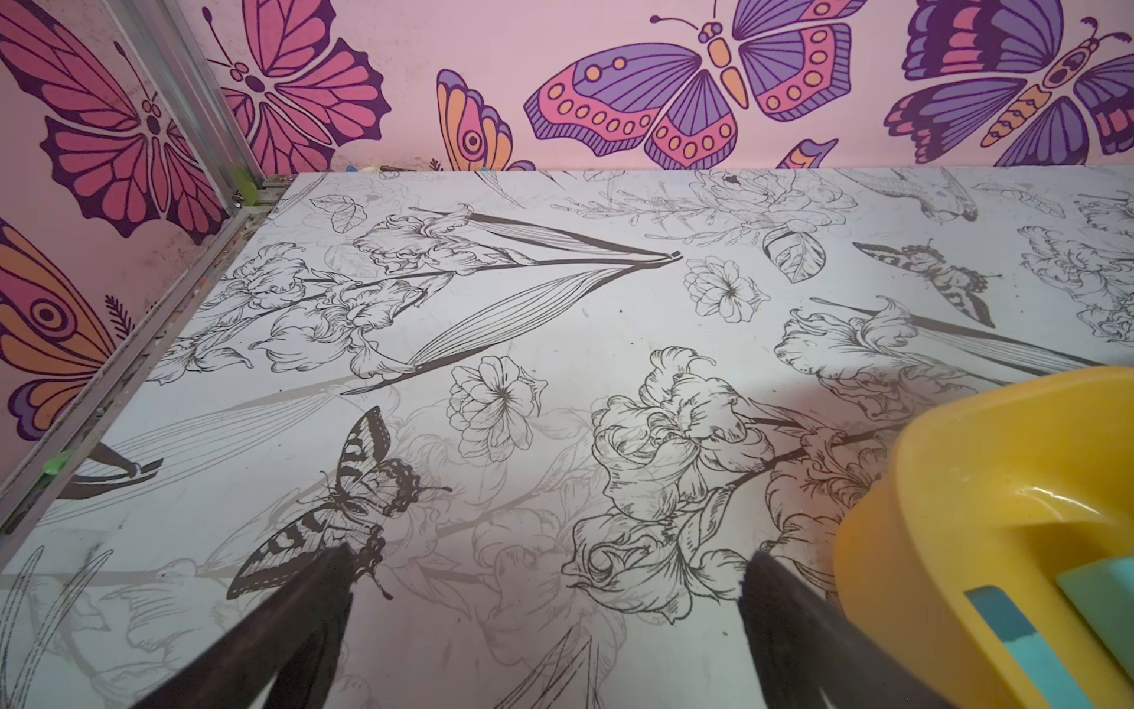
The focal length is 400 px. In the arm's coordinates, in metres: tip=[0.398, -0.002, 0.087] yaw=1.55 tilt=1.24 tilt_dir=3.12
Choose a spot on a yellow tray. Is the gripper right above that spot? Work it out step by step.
Yellow tray: at (1001, 503)
Where the gripper would land: (556, 645)
Offset right in the image ≈ 0.205 m
Offset up in the image ≈ 0.049 m
Image right, in the arm's axes = (cos(yaw), sin(yaw)) = (cos(1.55), sin(1.55)) = (0.021, 1.000)
Image up, in the arm's axes = (-sin(yaw), cos(yaw)) = (-1.000, 0.021)
Move = offset right × image right + offset up × image up = 0.205 × (0.021, 1.000) + 0.049 × (-1.000, 0.021) = (-0.045, 0.206) m
New position = tip + move = (0.398, -0.002) + (-0.045, 0.206) = (0.353, 0.204) m
Length of the move = √((-0.045)² + 0.206²) = 0.211 m
Lined up (within 0.02 m)? 0.211 ≥ 0.02, so no
